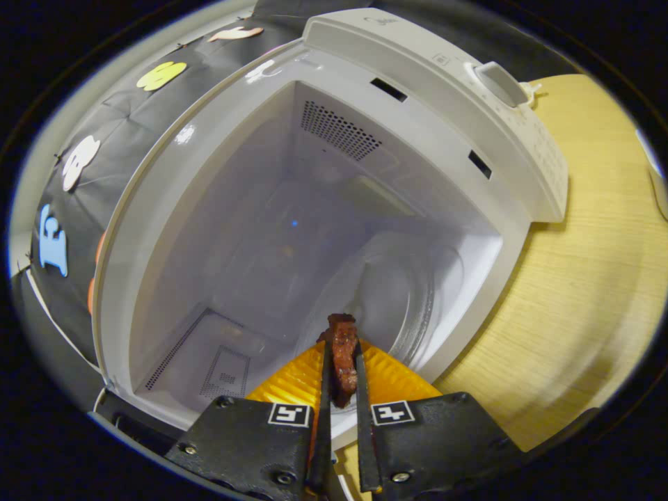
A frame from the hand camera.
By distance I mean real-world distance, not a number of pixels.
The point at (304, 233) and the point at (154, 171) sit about 12.6 in from each other.
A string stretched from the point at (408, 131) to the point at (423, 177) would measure 1.5 in.
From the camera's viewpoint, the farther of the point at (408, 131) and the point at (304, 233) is the point at (304, 233).
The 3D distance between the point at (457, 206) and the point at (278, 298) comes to 14.0 in.
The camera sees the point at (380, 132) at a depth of 4.2 in.
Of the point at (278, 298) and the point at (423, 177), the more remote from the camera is the point at (278, 298).
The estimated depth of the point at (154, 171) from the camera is 2.9 in.
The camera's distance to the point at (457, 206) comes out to 5.4 in.
